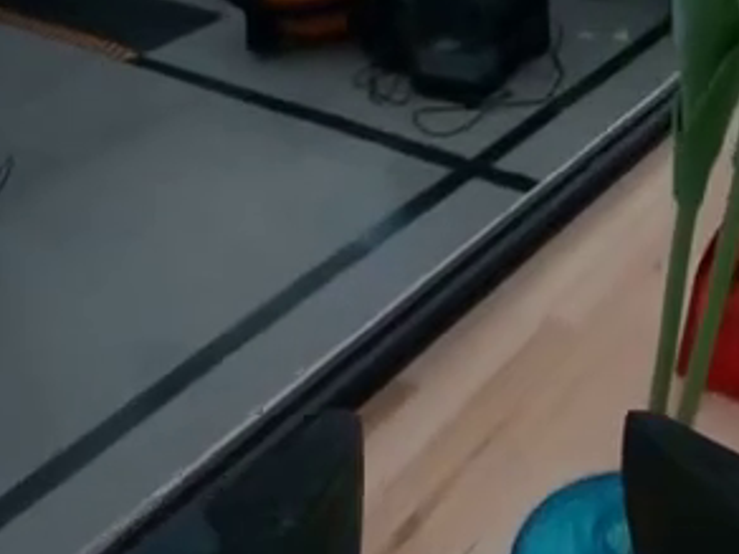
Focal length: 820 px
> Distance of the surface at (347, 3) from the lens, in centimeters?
about 275.7 centimeters
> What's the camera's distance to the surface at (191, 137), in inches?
about 99.9 inches
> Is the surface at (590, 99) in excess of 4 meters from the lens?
no
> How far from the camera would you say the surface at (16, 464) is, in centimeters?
about 158.4 centimeters
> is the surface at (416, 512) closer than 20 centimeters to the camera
no
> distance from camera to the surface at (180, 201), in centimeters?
about 225.5 centimeters
